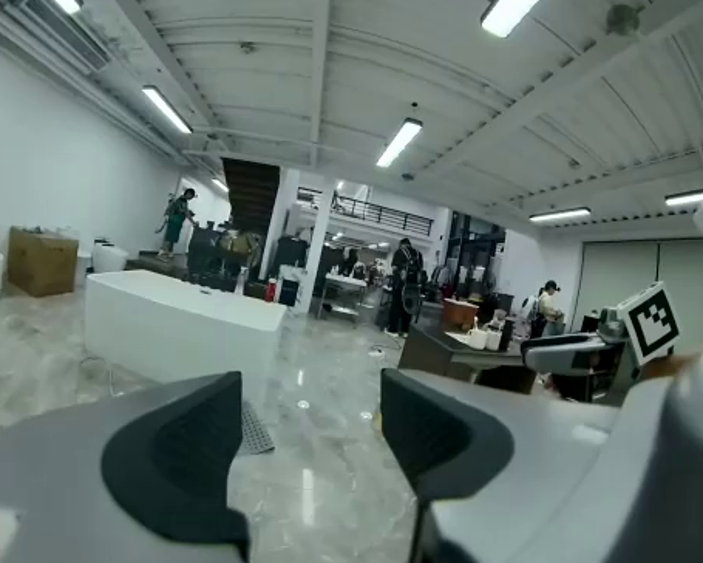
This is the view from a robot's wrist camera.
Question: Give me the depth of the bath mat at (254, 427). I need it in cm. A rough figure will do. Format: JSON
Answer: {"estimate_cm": 116}

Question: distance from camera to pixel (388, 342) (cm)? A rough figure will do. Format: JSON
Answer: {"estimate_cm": 359}

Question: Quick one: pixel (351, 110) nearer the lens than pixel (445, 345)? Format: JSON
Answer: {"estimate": false}

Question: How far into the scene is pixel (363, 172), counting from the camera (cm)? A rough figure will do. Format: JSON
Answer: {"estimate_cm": 421}

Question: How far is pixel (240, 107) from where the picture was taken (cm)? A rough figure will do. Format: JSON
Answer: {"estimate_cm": 247}

